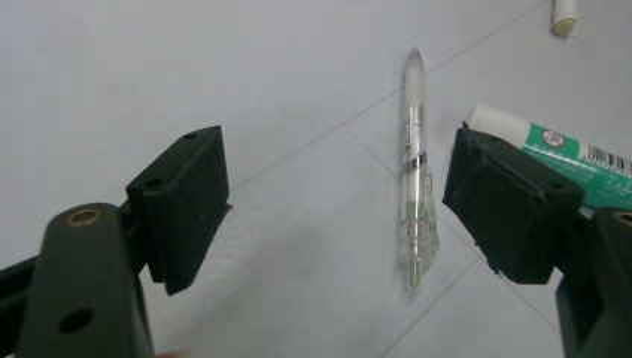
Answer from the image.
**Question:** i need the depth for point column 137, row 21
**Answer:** 8.3 in

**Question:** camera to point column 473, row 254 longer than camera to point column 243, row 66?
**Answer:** Nope

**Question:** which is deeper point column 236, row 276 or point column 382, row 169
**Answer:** Point column 382, row 169

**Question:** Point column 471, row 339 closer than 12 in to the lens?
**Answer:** Yep

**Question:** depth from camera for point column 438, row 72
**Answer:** 7.8 in

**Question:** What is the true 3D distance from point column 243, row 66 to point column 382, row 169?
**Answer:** 4.1 in

